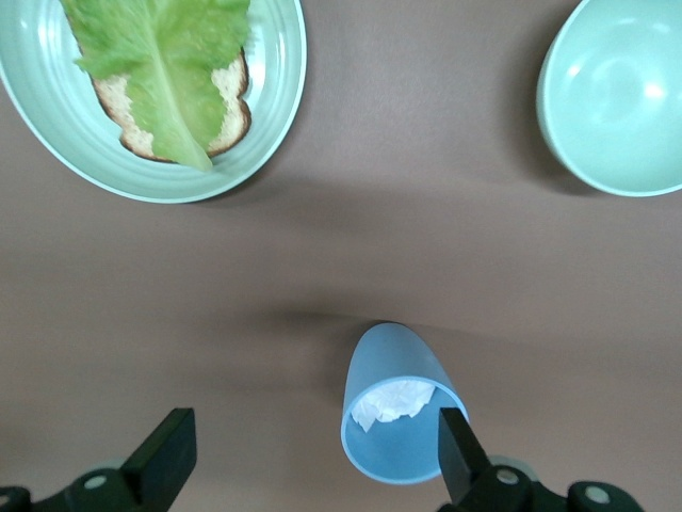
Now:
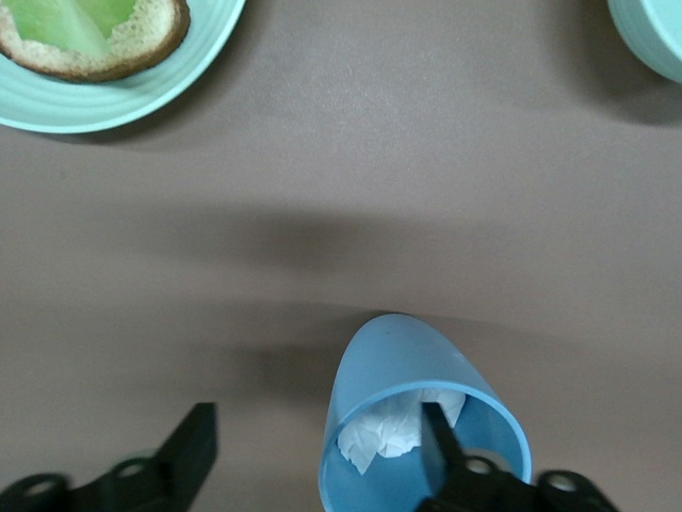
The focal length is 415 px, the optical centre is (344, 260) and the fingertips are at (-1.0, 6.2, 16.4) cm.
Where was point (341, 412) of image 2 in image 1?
[353, 393]
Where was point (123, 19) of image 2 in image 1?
[214, 136]
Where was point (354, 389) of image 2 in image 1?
[361, 379]
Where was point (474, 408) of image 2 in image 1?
[441, 390]
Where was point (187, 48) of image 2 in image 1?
[248, 140]
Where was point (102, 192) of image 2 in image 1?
[195, 237]
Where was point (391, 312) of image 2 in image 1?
[389, 321]
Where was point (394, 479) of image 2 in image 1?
[388, 436]
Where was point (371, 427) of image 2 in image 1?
[372, 402]
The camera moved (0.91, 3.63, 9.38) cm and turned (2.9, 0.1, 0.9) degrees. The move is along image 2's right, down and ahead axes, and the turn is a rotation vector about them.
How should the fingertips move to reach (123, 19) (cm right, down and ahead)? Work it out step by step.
In image 1: (214, 136)
Lens distortion: small
Corrected for the turn = (214, 136) rotated by (-2.9, -0.1, -0.9) degrees = (213, 161)
Shift in y = 161 - 19 = 142 px
Pixels from centre = 161 - 260 = -99 px
Depth = (focal length × move down - pixels from centre × move ahead) / shift = (415 × 3.63 - (-99) × 9.38) / 142 = (1506.45 - (-928.62)) / 142 = 2435.07 / 142 = 17.1 cm
Right of the camera ≈ -9.2 cm
Down from the camera ≈ -10.0 cm
From the fingertips = (right, down, depth) - fingertips = (-9.2, -10.0, 17.1) - (-1.0, 6.2, 16.4) = (-8.2, -16.2, 0.7) cm
Would the fingertips close on that exact spot? no
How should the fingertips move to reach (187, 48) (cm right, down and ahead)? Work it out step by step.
In image 1: (248, 140)
Lens distortion: small
Corrected for the turn = (248, 140) rotated by (-2.9, -0.1, -0.9) degrees = (247, 164)
Shift in y = 164 - 48 = 116 px
Pixels from centre = 164 - 260 = -96 px
Depth = (focal length × move down - pixels from centre × move ahead) / shift = (415 × 3.63 - (-96) × 9.38) / 116 = (1506.45 - (-900.48)) / 116 = 2406.93 / 116 = 20.7 cm
Right of the camera ≈ -8.0 cm
Down from the camera ≈ -10.7 cm
From the fingertips = (right, down, depth) - fingertips = (-8.0, -10.7, 20.7) - (-1.0, 6.2, 16.4) = (-7.0, -16.9, 4.3) cm
Would the fingertips close on that exact spot? no
